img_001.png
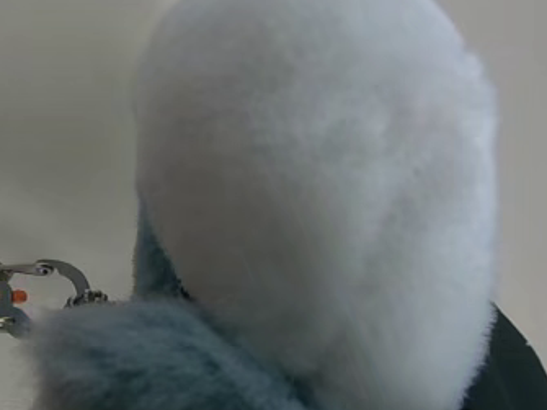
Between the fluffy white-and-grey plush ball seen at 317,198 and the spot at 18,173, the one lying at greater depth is the spot at 18,173.
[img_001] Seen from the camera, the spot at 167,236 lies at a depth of three inches.
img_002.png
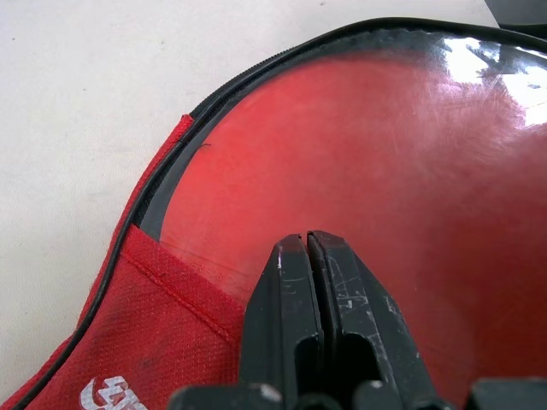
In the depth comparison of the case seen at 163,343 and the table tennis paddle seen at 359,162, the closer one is the case.
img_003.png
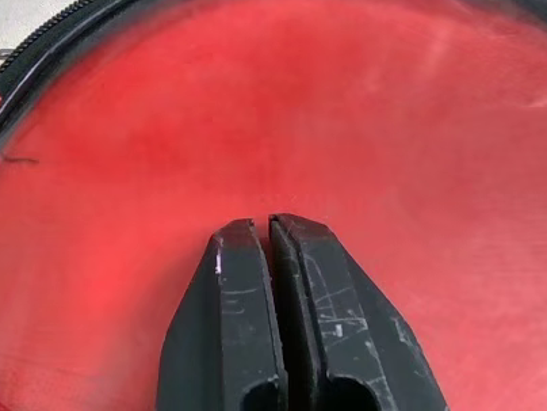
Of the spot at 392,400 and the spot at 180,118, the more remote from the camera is the spot at 180,118.
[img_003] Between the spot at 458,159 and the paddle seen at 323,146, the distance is one inch.
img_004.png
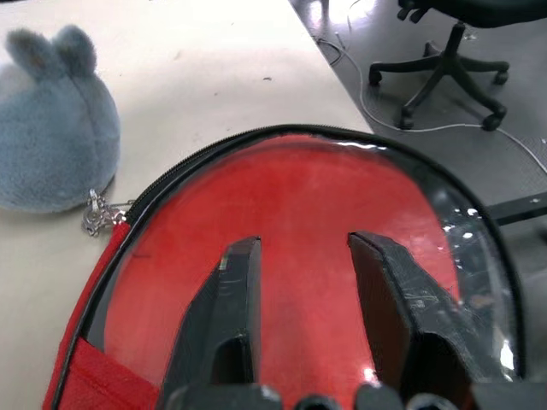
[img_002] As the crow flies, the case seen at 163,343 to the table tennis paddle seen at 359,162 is four inches.
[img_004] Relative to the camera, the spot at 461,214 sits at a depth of six inches.
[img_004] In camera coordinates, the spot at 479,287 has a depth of five inches.
